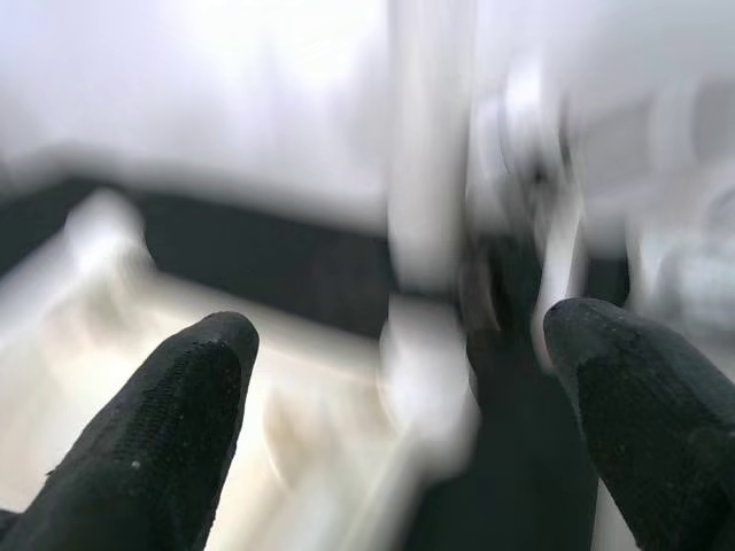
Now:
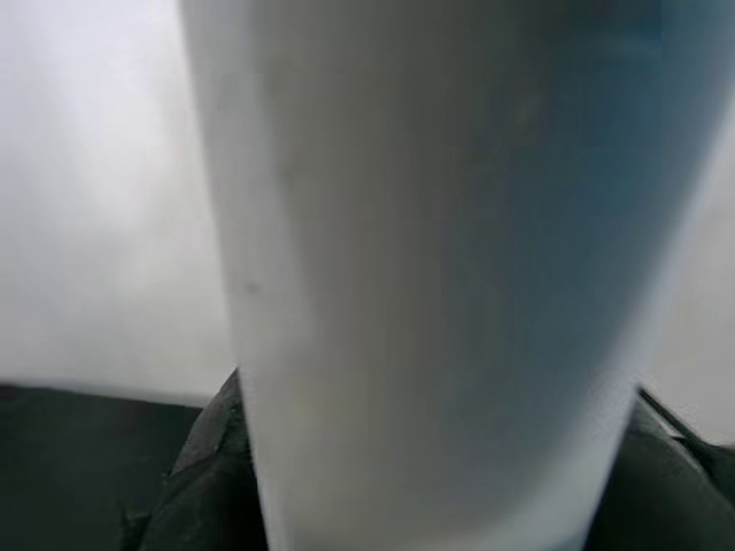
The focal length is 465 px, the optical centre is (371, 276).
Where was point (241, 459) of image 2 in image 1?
on the gripper
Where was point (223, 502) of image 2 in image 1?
on the gripper
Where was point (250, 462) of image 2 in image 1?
on the gripper
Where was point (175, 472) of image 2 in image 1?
on the gripper
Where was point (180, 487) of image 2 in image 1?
on the gripper
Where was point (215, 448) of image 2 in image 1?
on the gripper
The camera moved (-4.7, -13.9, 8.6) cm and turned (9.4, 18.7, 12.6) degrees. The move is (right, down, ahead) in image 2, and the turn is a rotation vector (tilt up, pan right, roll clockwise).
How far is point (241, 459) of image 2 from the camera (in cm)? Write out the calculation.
In image 1: it moves with the camera, so can't triangulate
Estimated depth ≈ 6.3 cm
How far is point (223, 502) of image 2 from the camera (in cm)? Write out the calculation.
In image 1: it moves with the camera, so can't triangulate
Estimated depth ≈ 6.0 cm
